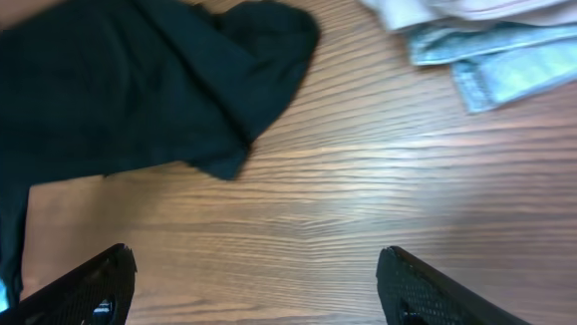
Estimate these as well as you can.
What lateral correction lines the TCP up with the cloth at pixel (513, 60)?
right: 19.1 centimeters
What lateral correction lines the TCP up with the black garment at pixel (179, 85)?
left: 8.8 centimeters
Does the TCP fall short of the black garment at pixel (179, 85) after 20 centimeters along its heading? (yes/no)
yes
On the wrist camera, does the arm need to shift up or down to be pointed dead at the cloth at pixel (513, 60)?
up
How much more must the gripper move forward for its fingers to be level with the cloth at pixel (513, 60)?
17.2 centimeters
